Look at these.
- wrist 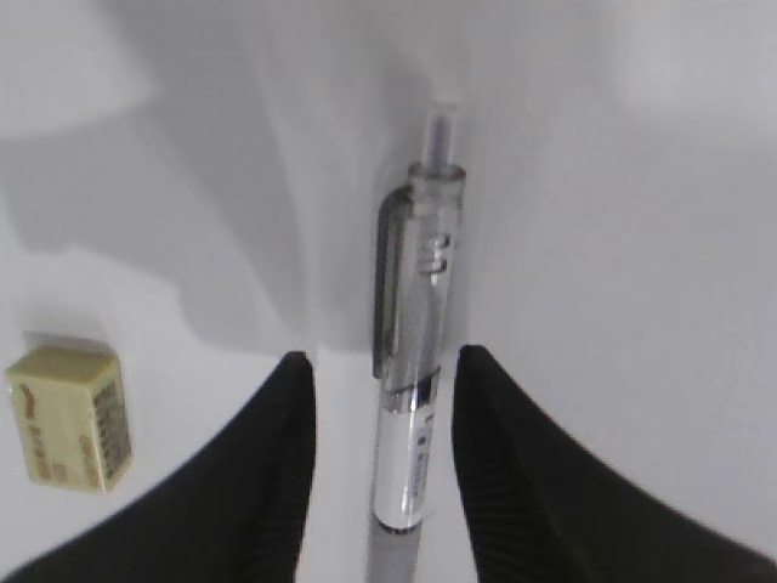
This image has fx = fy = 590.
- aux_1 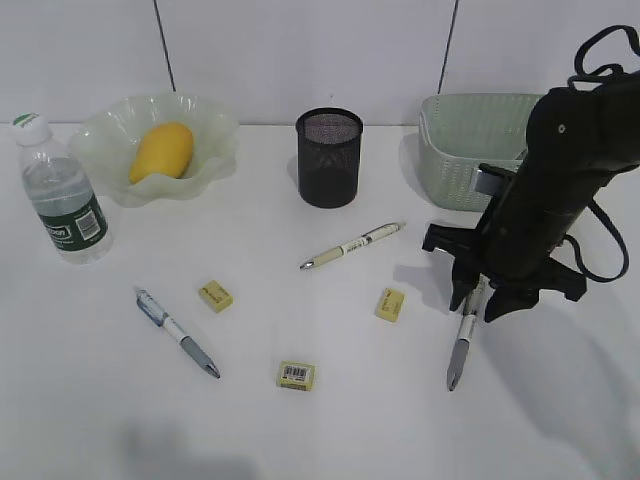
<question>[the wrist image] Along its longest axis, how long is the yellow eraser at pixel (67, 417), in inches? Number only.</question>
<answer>1.3</answer>
